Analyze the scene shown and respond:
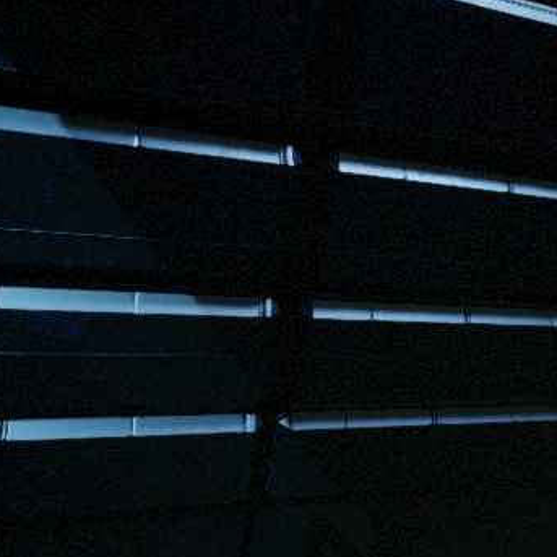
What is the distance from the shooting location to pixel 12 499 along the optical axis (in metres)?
3.52

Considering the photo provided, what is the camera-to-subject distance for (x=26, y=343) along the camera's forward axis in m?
3.09

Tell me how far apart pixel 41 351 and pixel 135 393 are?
599 mm

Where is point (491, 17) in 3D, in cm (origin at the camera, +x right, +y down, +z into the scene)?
(115, -139, 278)

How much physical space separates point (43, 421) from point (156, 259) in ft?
4.45

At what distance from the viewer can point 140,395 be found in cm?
336

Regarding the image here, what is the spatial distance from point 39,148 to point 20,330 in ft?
3.38

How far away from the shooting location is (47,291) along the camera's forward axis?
3064mm

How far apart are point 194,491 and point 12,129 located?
2.61 meters

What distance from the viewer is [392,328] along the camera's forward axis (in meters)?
3.50

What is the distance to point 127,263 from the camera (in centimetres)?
300

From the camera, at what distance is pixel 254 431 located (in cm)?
365

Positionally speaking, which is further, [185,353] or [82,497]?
[82,497]

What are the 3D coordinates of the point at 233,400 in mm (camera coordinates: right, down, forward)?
(-291, 836, 3507)

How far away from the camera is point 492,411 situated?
4.11m

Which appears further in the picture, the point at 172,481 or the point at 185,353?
the point at 172,481

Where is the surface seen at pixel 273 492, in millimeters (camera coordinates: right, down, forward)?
(-23, 1695, 3999)

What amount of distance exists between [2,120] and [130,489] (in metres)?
2.46

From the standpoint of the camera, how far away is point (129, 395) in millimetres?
3348

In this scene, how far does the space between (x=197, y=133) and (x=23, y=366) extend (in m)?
1.67
